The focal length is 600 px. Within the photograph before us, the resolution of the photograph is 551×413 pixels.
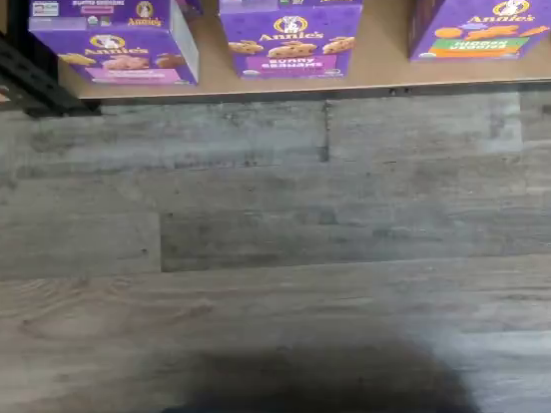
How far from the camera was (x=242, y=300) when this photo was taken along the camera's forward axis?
0.820 metres

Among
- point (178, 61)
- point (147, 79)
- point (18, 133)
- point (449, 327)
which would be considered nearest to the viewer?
point (178, 61)

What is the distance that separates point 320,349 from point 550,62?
0.474 m

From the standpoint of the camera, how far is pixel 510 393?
2.593 ft

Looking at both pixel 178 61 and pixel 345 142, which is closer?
pixel 178 61

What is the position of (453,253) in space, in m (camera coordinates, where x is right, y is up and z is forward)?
(0.241, -0.064, 0.816)

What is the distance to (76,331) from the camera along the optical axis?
82.6 cm

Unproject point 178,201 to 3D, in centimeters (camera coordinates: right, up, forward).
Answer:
(-13.6, 0.8, 84.1)

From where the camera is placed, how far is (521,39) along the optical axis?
0.706 meters

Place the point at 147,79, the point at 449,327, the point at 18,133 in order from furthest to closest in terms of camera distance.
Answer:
the point at 18,133 → the point at 449,327 → the point at 147,79

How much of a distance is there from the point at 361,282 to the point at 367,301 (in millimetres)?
27

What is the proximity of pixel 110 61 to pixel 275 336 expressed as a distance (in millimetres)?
408

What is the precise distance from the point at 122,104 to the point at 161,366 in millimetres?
372

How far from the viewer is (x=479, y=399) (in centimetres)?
79.1

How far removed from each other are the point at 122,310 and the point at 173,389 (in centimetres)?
12.9

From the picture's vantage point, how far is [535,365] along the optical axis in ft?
2.603

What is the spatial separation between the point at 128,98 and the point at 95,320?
12.44 inches

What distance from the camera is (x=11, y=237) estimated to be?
2.772ft

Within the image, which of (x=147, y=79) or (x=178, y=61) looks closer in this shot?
(x=178, y=61)

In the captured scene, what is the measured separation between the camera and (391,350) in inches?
31.61

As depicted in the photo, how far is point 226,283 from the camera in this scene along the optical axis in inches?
32.46

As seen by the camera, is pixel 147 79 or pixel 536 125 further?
pixel 536 125

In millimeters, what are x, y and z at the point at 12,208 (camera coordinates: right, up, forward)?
(-371, -4, 850)
